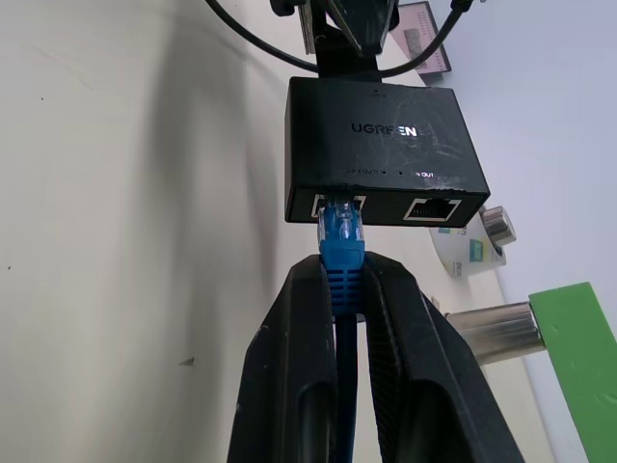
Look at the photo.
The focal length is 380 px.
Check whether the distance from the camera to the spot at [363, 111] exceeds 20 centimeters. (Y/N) N
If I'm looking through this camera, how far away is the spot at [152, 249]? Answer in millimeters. 154 millimeters or so.
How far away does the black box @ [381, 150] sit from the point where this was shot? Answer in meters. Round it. 0.12 meters.
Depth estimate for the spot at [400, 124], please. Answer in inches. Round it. I'd estimate 5 inches.
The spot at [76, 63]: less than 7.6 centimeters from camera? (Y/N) N
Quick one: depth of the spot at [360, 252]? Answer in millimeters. That's 92 millimeters.
